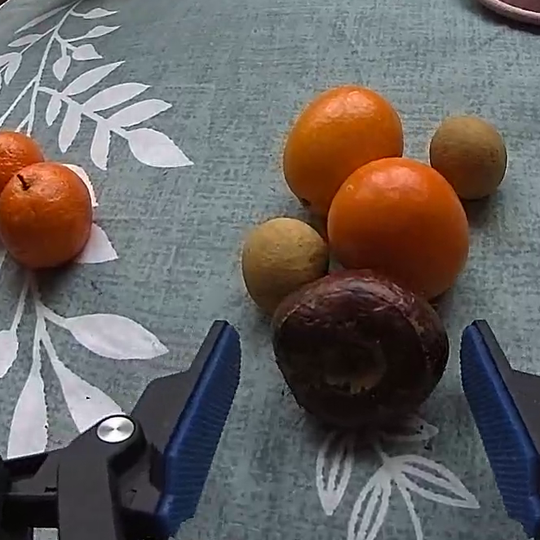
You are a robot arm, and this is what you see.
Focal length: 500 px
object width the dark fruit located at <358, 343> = 40 mm
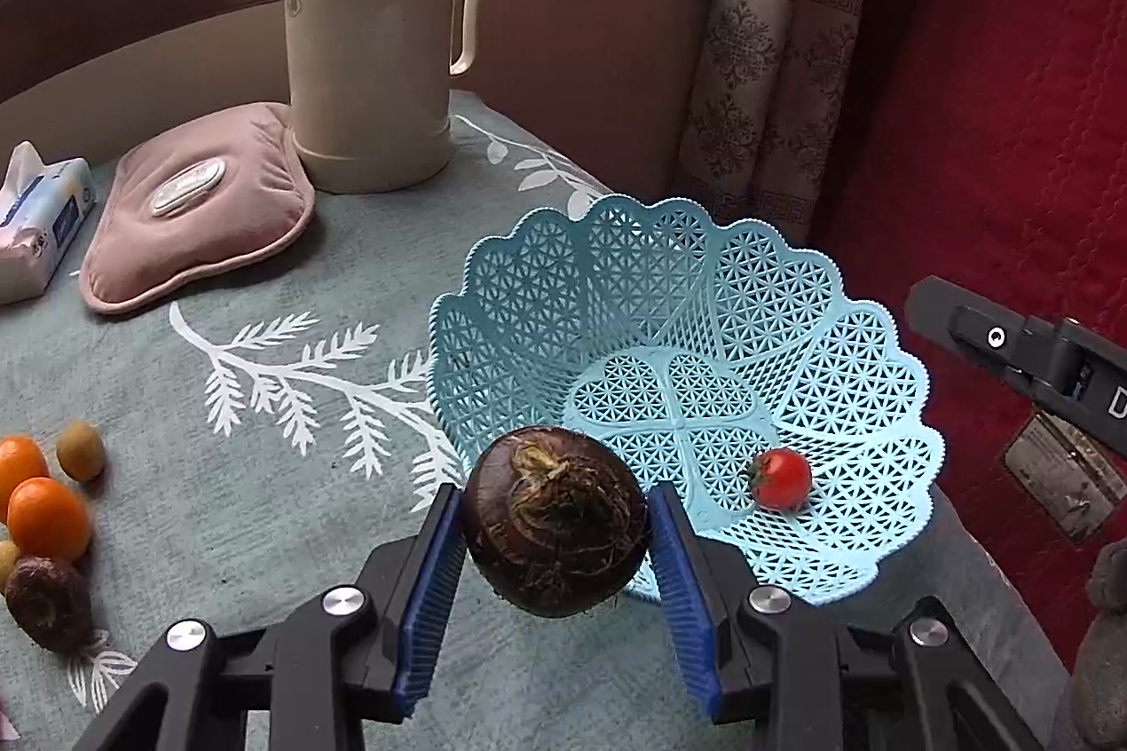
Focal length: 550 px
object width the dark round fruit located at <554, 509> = 38 mm
